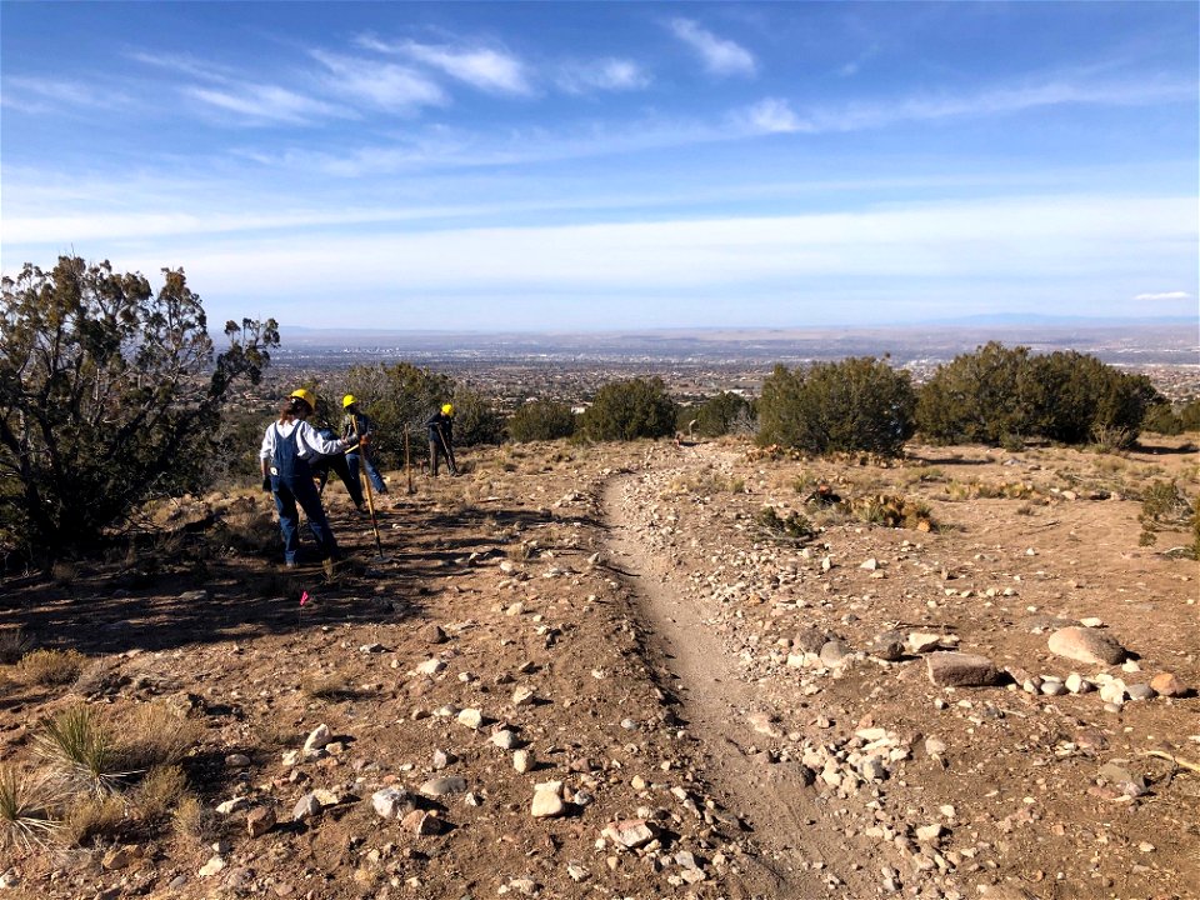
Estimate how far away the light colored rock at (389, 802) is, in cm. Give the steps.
Edges: (371, 802), (411, 802)
True size ≈ 23.2 cm
Size in the image = 411 - 371 = 40 px
Focal length ≈ 700 px
Distance = focal length · true size / size in the image = 700 · 23.2 / 40 = 406.0 cm
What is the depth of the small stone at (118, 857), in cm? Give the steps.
Edges: (101, 859), (131, 859)
True size ≈ 15.1 cm
Size in the image = 131 - 101 = 30 px
Distance = focal length · true size / size in the image = 700 · 15.1 / 30 = 352.3 cm
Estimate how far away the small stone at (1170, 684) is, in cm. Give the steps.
Edges: (1150, 686), (1186, 687)
True size ≈ 26.6 cm
Size in the image = √((1186 - 1150)² + (687 - 686)²) = 36 px
Distance = focal length · true size / size in the image = 700 · 26.6 / 36 = 517.2 cm
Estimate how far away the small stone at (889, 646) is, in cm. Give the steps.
Edges: (869, 649), (905, 649)
True size ≈ 32.2 cm
Size in the image = 905 - 869 = 36 px
Distance = focal length · true size / size in the image = 700 · 32.2 / 36 = 626.1 cm
